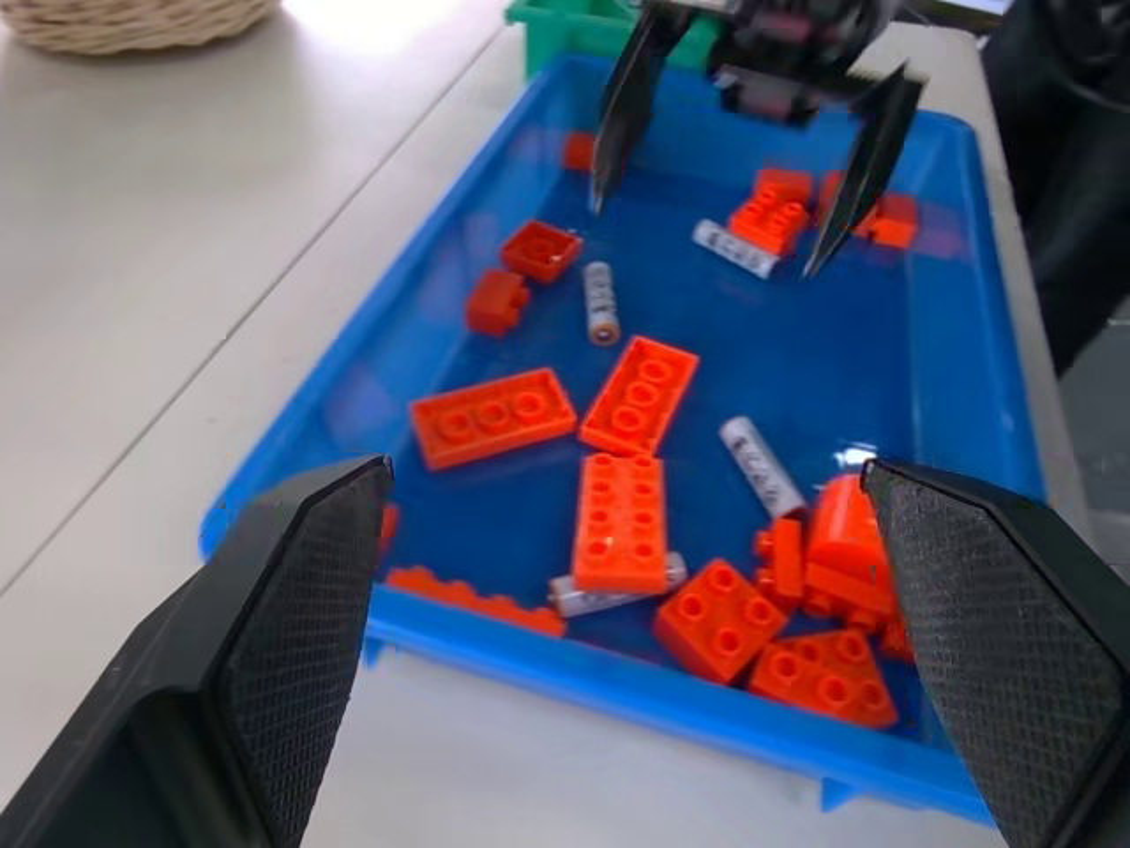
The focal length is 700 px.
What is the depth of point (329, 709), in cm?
7.7
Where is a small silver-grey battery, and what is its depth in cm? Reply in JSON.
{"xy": [597, 274], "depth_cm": 32.4}
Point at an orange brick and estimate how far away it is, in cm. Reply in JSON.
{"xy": [629, 416], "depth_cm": 27.5}
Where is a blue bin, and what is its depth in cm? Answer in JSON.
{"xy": [885, 354], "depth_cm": 31.7}
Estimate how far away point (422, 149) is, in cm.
42.3
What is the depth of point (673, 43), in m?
0.263
